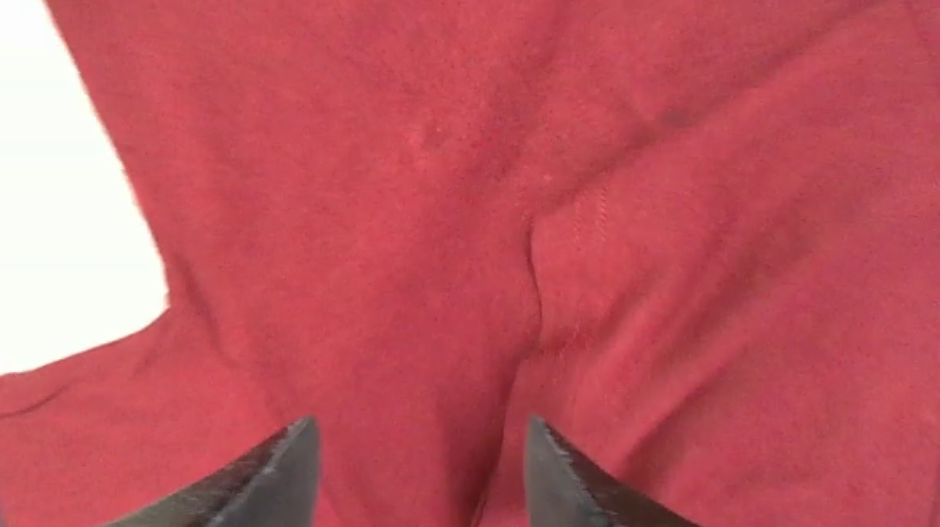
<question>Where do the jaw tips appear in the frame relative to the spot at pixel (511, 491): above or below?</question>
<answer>Above</answer>
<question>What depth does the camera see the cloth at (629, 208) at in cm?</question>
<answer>Roughly 19.8 cm</answer>
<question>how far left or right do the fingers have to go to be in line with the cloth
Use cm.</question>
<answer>6.4 cm to the right</answer>
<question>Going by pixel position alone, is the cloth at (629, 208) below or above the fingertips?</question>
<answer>Above</answer>
